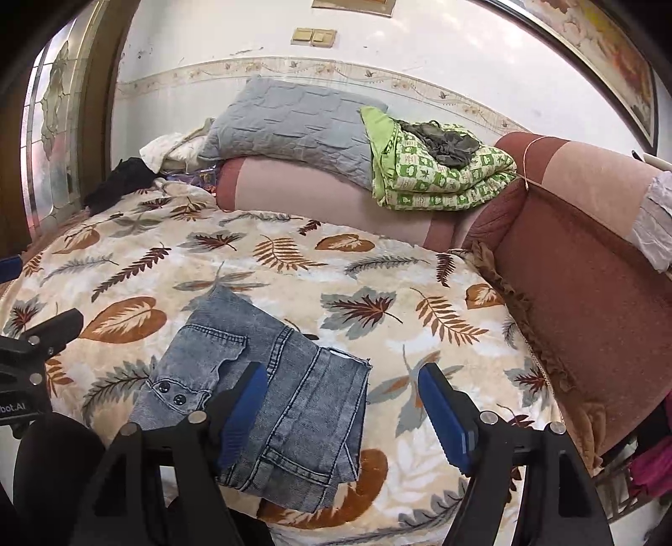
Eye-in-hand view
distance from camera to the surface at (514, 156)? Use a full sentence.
The surface at (514, 156) sits 0.633 metres from the camera.

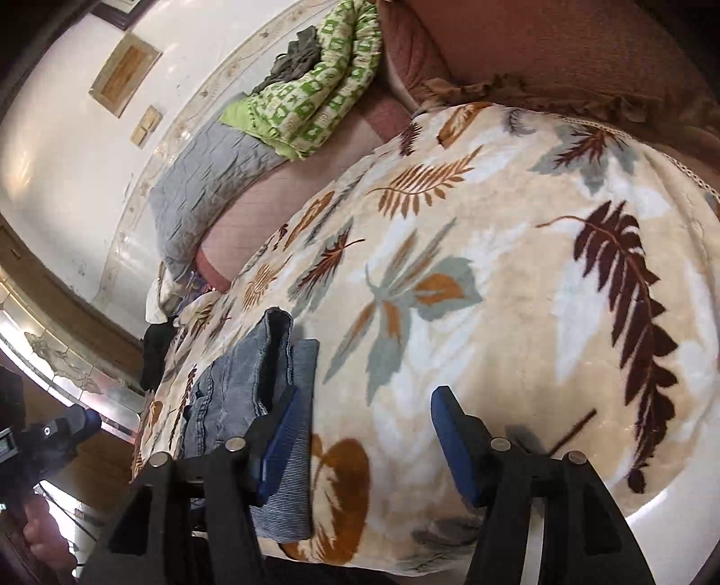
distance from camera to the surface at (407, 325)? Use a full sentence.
The surface at (407, 325) sits 0.210 metres from the camera.

